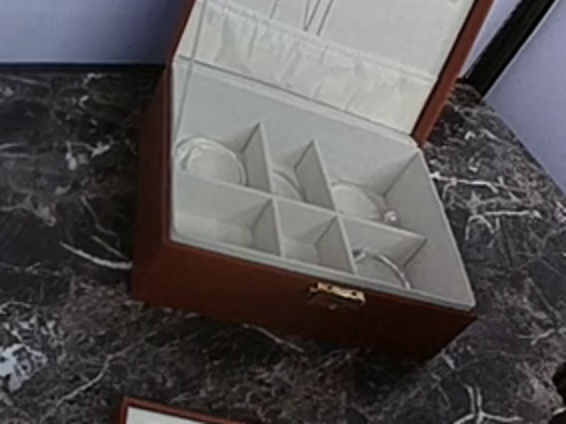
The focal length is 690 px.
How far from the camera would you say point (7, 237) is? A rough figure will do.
~39 cm
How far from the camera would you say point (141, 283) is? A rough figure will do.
~40 cm
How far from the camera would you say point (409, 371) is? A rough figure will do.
~48 cm
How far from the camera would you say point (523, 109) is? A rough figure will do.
~94 cm
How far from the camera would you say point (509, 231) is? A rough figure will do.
~69 cm
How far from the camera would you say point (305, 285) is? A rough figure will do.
~41 cm
